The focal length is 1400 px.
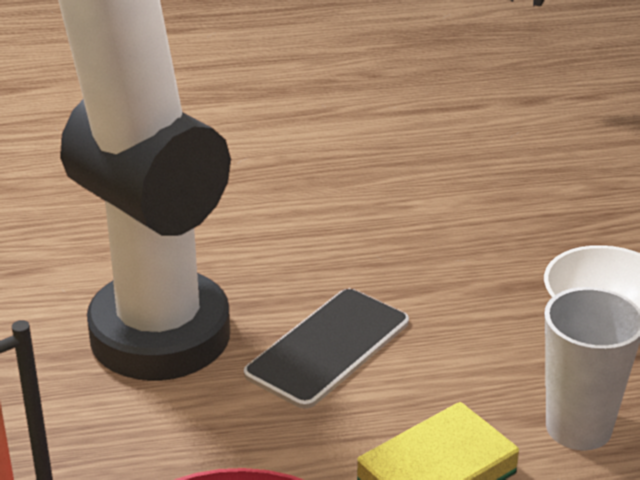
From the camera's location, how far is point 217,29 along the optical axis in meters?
1.672

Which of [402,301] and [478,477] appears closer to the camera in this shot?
[478,477]

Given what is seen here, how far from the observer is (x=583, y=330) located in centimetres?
108.2

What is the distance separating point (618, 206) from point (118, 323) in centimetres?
51.1

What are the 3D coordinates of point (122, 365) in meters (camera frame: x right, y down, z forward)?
(-0.161, 0.102, 1.138)

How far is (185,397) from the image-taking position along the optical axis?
3.706 ft

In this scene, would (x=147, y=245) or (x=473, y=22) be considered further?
(x=473, y=22)

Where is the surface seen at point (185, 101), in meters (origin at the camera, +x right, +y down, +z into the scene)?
(-0.147, -0.152, 1.528)

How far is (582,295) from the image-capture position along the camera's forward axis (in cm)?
106.6

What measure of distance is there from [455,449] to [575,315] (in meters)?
0.141

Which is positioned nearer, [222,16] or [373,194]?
[373,194]

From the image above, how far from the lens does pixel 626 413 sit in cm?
111.4

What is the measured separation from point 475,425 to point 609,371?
11.2 centimetres

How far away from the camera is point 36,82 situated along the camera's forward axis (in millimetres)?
1564

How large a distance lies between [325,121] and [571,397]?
54.1 centimetres

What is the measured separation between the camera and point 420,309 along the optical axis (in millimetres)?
1224

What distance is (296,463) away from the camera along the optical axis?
1067 millimetres

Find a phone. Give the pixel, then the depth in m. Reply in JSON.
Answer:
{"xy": [326, 348], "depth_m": 1.168}
